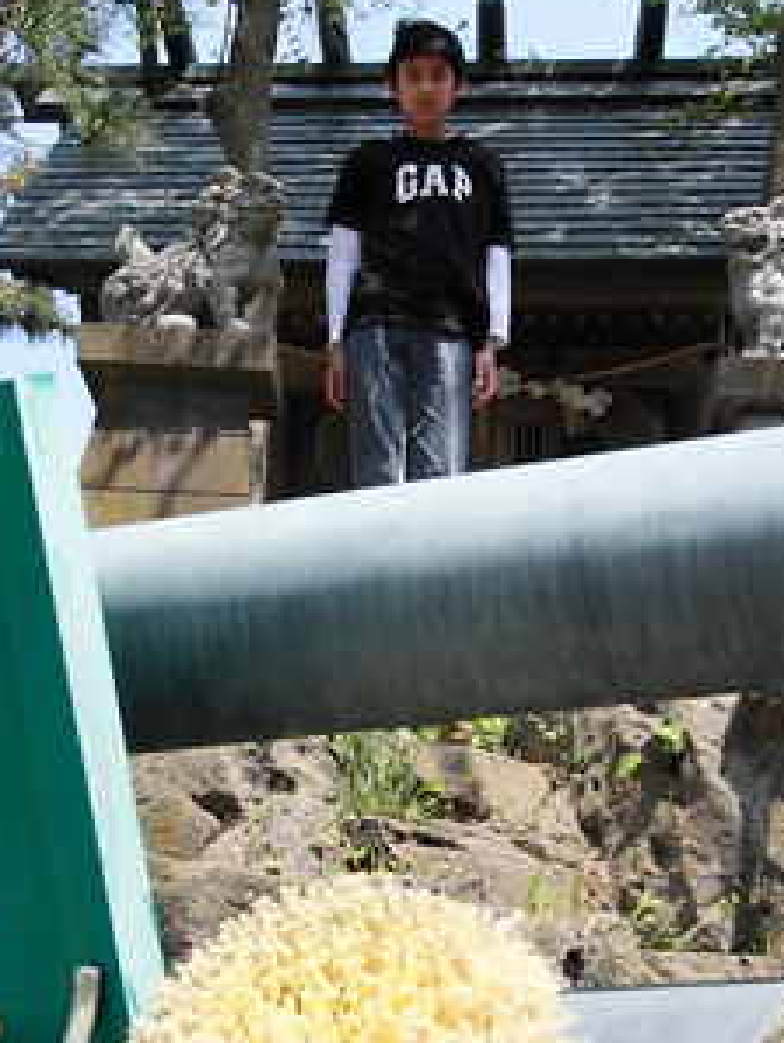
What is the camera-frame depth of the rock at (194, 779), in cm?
520.3
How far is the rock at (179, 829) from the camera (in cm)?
511.7
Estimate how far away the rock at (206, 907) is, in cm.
464.5
